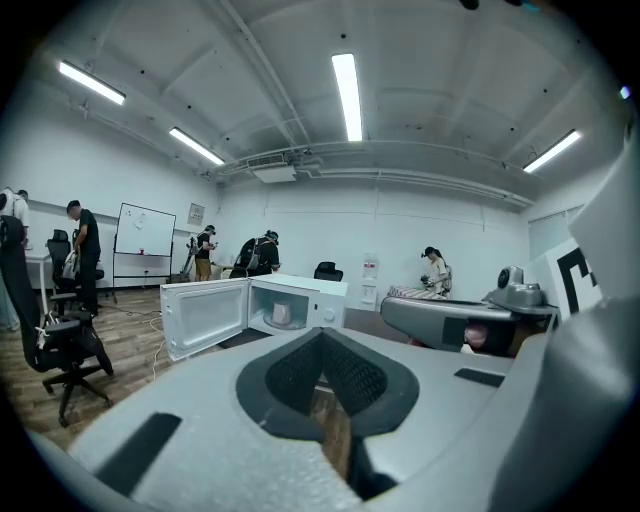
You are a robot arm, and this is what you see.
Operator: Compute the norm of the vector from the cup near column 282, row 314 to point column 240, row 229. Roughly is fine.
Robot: Around 3.7 m.
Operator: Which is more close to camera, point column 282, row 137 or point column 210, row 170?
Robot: Point column 282, row 137 is closer.
